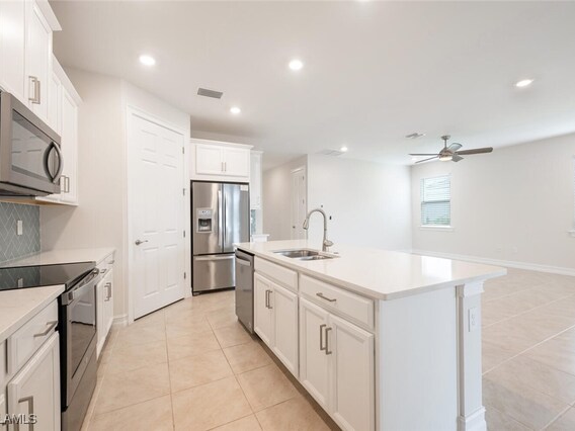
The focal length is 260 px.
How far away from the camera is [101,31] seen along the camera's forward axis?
218 centimetres

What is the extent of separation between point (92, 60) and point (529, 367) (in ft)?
15.5

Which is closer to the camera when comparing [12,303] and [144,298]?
[12,303]

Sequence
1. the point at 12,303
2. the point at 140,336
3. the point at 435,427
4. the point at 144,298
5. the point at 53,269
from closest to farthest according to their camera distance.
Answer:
1. the point at 12,303
2. the point at 435,427
3. the point at 53,269
4. the point at 140,336
5. the point at 144,298

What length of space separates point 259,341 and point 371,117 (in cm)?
359

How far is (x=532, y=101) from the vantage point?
344cm

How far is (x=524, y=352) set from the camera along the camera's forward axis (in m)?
2.23

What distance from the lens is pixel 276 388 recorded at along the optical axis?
1.83 metres

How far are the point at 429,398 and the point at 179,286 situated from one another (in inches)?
129

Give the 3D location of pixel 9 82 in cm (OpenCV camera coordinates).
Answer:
(-135, -65, 127)

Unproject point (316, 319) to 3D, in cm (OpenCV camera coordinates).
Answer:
(17, 62, 154)

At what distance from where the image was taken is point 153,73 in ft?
9.17

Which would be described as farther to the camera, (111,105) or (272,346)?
(111,105)

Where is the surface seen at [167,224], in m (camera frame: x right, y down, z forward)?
(-1.59, 0.12, 3.46)

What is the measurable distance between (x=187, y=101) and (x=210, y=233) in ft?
6.15

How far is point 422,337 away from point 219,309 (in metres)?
2.70

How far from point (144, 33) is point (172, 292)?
2.94 meters

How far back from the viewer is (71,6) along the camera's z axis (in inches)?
75.4

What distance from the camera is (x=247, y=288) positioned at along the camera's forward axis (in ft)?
8.49

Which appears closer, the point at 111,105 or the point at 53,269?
the point at 53,269

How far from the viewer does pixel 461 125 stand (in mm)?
4404

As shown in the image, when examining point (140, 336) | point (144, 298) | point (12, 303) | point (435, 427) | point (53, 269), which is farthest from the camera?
point (144, 298)

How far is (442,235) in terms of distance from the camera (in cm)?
706
